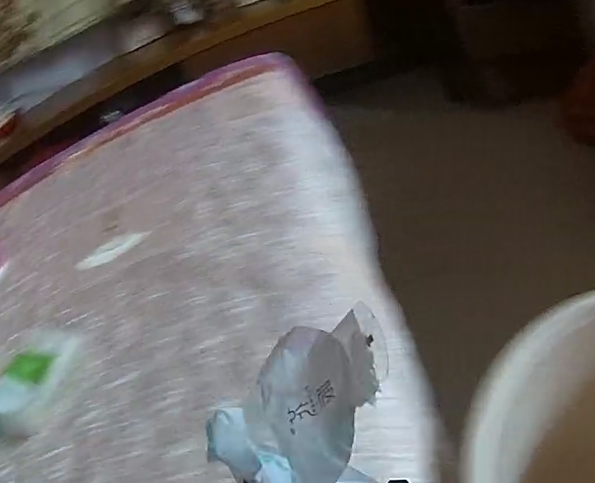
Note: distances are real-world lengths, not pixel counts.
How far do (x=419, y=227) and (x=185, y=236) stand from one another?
0.730 metres

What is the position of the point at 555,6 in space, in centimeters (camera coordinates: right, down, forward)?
(67.2, -68.6, 115.4)

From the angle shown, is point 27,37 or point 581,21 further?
point 27,37

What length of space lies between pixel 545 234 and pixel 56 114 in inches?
53.92

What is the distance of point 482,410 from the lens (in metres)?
0.282

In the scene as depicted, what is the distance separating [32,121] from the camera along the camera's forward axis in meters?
1.472

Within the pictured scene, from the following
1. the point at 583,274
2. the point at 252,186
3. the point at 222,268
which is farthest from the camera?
the point at 583,274

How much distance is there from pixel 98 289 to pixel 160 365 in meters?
0.129

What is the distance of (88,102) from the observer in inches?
56.01

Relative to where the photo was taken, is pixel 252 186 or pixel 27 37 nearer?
pixel 252 186

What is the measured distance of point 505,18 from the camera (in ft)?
3.844

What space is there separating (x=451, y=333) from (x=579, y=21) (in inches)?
40.32

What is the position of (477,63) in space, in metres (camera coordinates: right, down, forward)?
(0.461, -0.492, 1.233)

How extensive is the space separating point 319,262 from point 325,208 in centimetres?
6.4

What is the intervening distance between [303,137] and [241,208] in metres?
0.118

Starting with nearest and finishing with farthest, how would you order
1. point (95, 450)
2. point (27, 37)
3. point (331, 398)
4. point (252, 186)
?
point (331, 398) → point (95, 450) → point (252, 186) → point (27, 37)

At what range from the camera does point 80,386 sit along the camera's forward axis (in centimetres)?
30.0

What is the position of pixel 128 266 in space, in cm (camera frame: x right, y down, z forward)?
(-13.5, 1.6, 39.0)

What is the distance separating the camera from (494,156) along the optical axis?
1140 mm

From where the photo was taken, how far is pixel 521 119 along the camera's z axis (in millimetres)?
1229

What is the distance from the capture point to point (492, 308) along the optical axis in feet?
2.659

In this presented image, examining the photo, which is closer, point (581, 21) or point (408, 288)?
point (408, 288)

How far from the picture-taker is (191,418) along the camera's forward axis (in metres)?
0.245
